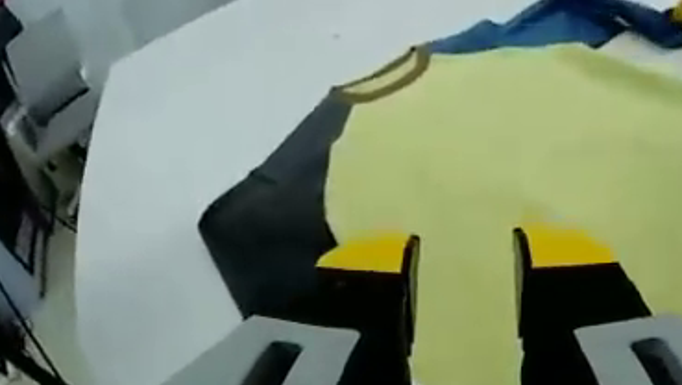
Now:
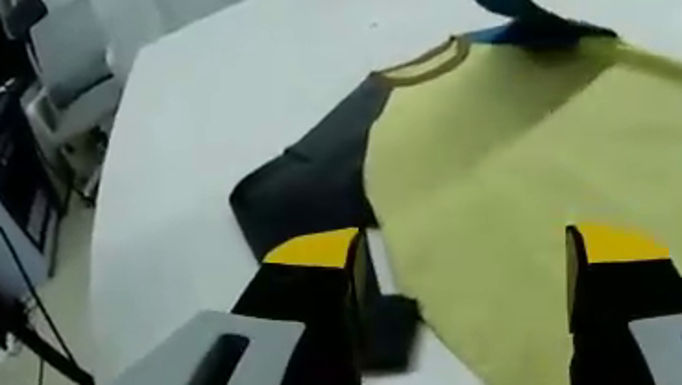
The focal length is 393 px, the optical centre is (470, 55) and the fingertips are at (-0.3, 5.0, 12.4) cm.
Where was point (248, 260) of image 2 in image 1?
[220, 286]
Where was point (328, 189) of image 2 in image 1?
[291, 213]
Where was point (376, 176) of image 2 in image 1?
[336, 199]
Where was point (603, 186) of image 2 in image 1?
[566, 200]
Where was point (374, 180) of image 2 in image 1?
[334, 203]
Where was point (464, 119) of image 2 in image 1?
[425, 135]
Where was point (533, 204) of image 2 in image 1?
[492, 222]
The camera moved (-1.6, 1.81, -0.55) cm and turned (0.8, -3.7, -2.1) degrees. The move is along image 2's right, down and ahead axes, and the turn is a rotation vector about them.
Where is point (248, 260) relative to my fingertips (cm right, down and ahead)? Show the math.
Same point in image 1: (220, 286)
Lens distortion: too large to triangulate
Depth ≈ 23.1 cm
Right of the camera ≈ -16.7 cm
Down from the camera ≈ 15.4 cm
From the fingertips = (right, down, depth) − fingertips = (-16.7, 15.4, 23.1) − (-0.3, 5.0, 12.4) = (-16.4, 10.4, 10.7) cm
Between the fingers? no
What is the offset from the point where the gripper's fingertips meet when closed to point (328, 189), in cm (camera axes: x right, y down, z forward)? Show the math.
Same point in image 1: (291, 213)
Lens distortion: too large to triangulate
Depth ≈ 28.5 cm
Right of the camera ≈ -11.4 cm
Down from the camera ≈ 10.7 cm
From the fingertips = (right, down, depth) − fingertips = (-11.4, 10.7, 28.5) − (-0.3, 5.0, 12.4) = (-11.1, 5.7, 16.1) cm
Between the fingers? no
